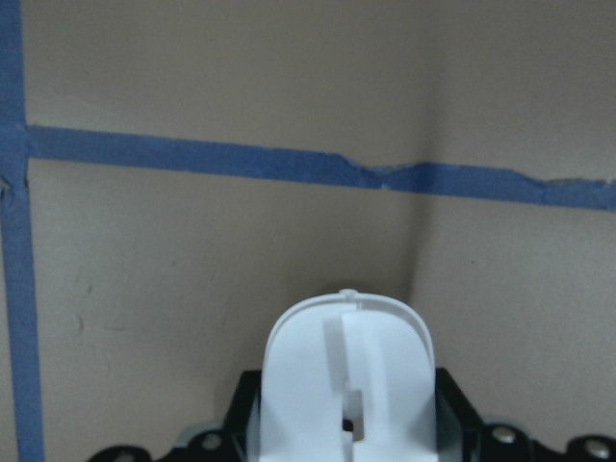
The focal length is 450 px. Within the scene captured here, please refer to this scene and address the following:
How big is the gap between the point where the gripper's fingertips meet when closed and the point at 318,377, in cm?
2.9

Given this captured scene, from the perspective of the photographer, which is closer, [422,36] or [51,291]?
[422,36]

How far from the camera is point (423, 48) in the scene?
0.132 meters

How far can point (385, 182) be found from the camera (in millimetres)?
142

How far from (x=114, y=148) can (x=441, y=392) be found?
0.412 ft

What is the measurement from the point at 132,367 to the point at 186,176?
2.82 inches

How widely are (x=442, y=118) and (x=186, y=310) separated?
0.342 feet

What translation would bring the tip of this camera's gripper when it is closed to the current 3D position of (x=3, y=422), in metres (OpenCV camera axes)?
(-0.126, 0.013, 0.004)

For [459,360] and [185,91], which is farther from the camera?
[459,360]

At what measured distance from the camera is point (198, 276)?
15.0 cm

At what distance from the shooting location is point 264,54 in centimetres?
13.3

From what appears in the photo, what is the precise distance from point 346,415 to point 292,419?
0.017m

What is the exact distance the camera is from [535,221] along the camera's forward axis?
14.4 cm

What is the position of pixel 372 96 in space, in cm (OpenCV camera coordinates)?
(1.9, -4.1, 13.6)

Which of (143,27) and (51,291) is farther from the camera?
(51,291)

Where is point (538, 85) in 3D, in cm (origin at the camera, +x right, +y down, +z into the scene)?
(6.9, -4.4, 13.4)

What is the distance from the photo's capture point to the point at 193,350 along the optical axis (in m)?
0.157

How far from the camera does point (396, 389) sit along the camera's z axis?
13.5 cm

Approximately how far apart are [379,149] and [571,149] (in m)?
0.059

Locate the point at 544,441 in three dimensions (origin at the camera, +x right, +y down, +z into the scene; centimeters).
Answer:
(8.6, 7.7, 16.4)

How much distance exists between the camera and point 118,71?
135 mm

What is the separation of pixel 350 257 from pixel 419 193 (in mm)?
30

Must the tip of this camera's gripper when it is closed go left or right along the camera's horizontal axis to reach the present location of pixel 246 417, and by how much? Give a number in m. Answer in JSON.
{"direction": "left", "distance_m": 0.029}

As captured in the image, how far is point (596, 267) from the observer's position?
5.81 inches
